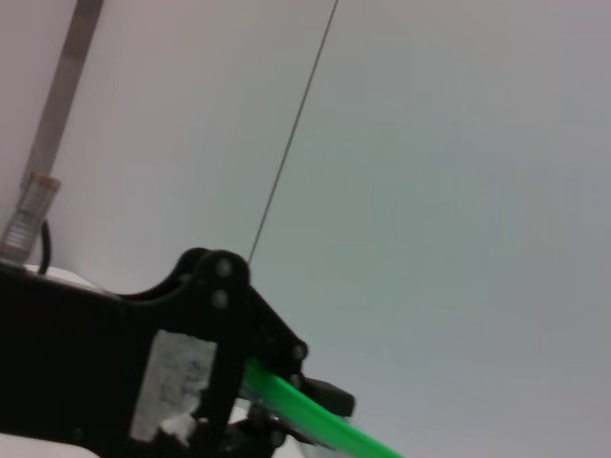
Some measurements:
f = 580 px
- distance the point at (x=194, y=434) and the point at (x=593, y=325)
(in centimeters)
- 33.7 cm.
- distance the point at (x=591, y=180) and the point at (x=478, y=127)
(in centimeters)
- 10.4 cm.
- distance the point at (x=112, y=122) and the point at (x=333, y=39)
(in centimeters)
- 39.6 cm.
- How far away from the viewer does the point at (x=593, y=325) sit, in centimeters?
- 42.1 cm.
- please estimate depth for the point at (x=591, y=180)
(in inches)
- 17.2 in.
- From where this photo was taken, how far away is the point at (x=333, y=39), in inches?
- 24.1 in.
